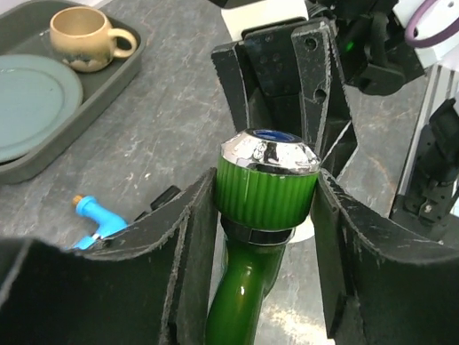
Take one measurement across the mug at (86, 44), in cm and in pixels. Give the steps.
Actual size ≈ 10.5 cm
Edges: (70, 67), (106, 16)
Size in pixels = √((106 − 70)² + (67 − 16)²) = 62 px
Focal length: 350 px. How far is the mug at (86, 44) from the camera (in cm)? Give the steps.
Distance = focal length × actual size ÷ size in pixels = 350 × 10.5 ÷ 62 = 59.3 cm
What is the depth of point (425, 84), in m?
0.743
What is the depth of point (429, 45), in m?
0.306
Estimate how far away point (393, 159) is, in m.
0.606
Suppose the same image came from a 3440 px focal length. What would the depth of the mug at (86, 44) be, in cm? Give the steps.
Distance = focal length × actual size ÷ size in pixels = 3440 × 10.5 ÷ 62 = 582.6 cm
